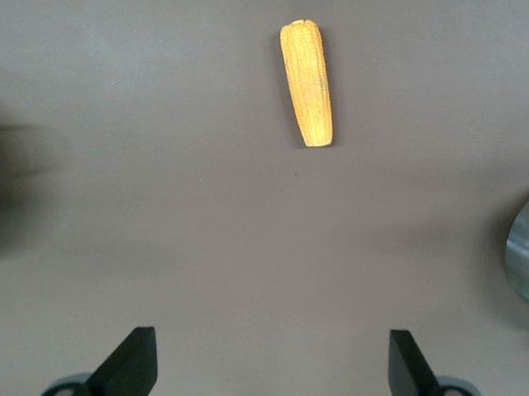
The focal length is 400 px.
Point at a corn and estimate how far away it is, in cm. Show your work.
Pixel: (301, 39)
Endpoints: (298, 20), (317, 146)
Apparent size = √((317 − 298)² + (146 − 20)²) = 127 px
True size ≈ 15.1 cm
Depth = focal length × true size ÷ apparent size = 400 × 15.1 ÷ 127 = 47.6 cm
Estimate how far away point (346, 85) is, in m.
0.521
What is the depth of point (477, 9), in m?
0.495
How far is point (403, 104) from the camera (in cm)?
52.6
